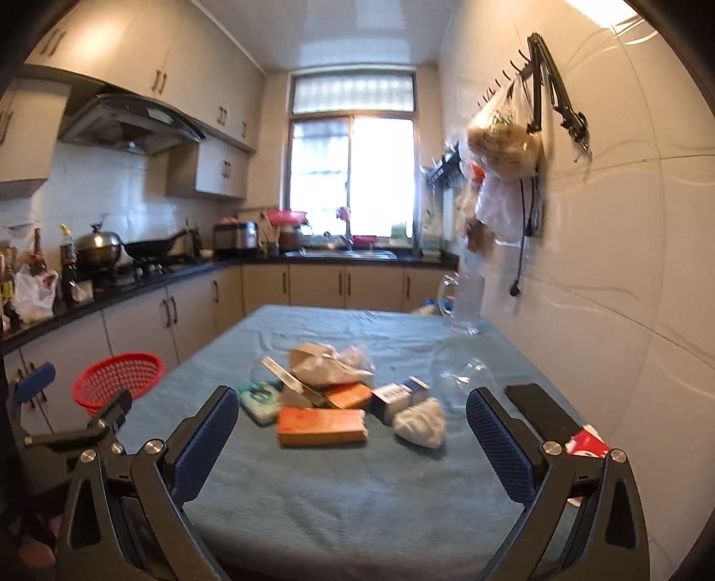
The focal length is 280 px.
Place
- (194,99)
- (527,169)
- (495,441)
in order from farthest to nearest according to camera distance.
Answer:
(194,99), (527,169), (495,441)

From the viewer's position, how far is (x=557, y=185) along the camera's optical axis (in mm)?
527

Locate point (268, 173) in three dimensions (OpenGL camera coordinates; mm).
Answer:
(-718, 1161, -2079)

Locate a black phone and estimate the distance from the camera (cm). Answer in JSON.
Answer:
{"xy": [544, 410], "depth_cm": 32.4}

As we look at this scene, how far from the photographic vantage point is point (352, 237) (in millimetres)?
2091

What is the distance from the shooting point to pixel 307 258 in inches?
66.97

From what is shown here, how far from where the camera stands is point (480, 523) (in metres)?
0.173

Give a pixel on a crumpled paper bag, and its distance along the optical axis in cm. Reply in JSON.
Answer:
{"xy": [320, 364], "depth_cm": 36.2}

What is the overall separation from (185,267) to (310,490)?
1436 millimetres

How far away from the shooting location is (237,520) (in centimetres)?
17.1

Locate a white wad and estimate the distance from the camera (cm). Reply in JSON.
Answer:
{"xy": [419, 425], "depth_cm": 27.6}

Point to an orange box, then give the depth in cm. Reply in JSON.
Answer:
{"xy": [320, 425], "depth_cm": 29.6}

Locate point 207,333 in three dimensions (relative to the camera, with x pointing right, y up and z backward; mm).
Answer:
(-821, -142, -1394)

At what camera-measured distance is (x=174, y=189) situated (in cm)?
144.6

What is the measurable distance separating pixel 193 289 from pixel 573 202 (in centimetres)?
158.3

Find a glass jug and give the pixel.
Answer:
[467,303]

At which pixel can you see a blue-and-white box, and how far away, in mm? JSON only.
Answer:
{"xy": [397, 396], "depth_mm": 343}

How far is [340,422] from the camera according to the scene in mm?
303

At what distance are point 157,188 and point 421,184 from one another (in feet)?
6.453

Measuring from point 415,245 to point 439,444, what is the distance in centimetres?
193.1

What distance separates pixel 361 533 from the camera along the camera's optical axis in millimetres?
172

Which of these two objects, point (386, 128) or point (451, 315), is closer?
point (451, 315)

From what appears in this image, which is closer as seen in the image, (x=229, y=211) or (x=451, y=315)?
(x=451, y=315)
